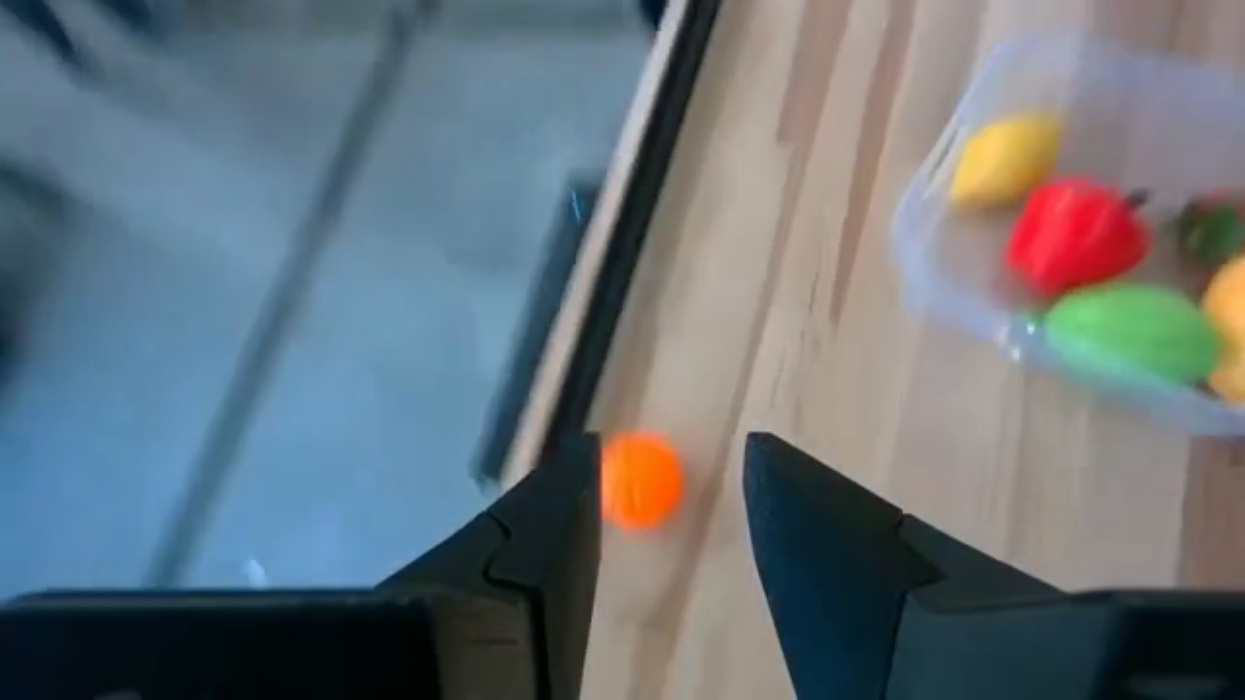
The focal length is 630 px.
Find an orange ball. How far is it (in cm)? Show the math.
Pixel: (642, 469)
Edge pixels: (641, 434), (641, 527)
Apparent size = 527 - 434 = 93 px
True size ~ 5.6 cm
Distance = focal length * true size / apparent size = 630 * 5.6 / 93 = 37.9 cm
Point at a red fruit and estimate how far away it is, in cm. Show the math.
Pixel: (1078, 244)
Edge pixels: (1058, 182), (1089, 282)
Apparent size = sqrt((1089 - 1058)**2 + (282 - 182)**2) = 105 px
True size ~ 5.5 cm
Distance = focal length * true size / apparent size = 630 * 5.5 / 105 = 33.0 cm
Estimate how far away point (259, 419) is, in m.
1.54
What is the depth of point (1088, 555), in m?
0.31
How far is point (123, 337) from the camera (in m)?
1.78
